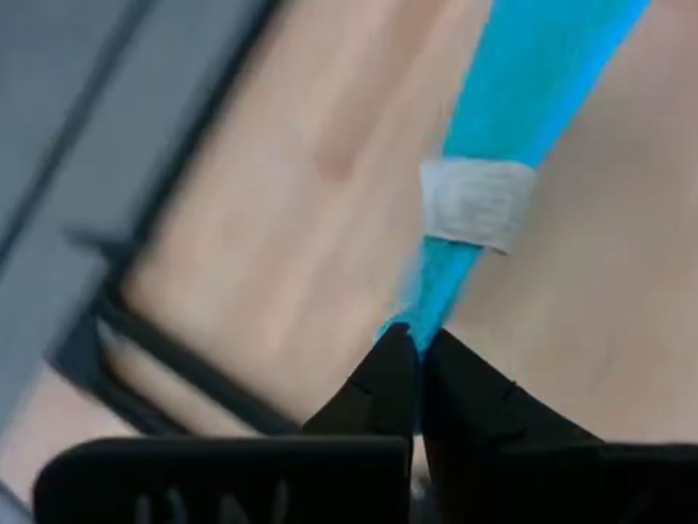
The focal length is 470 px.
<question>Give a pixel on the small white tag, and its distance along the optical axis in inches.</question>
<answer>(476, 203), 4 in</answer>
